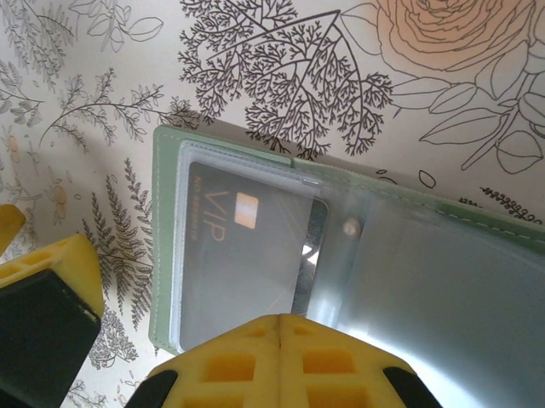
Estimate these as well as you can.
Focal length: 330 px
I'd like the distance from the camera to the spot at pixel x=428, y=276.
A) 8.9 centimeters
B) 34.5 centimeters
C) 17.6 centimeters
A)

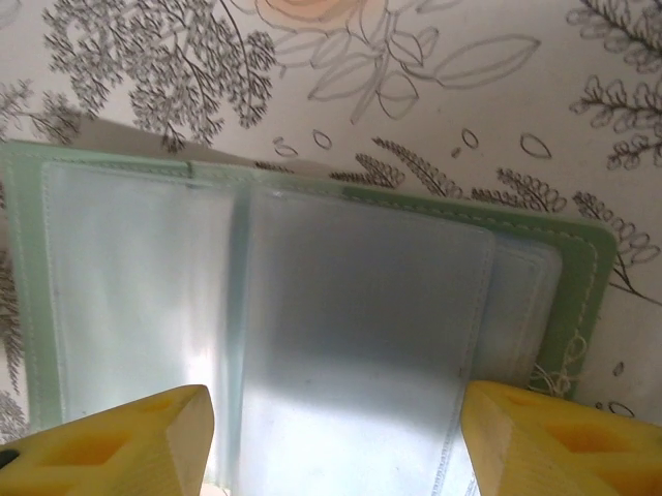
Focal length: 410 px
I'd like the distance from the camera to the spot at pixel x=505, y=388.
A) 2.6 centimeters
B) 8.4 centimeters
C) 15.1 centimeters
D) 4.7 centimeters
B)

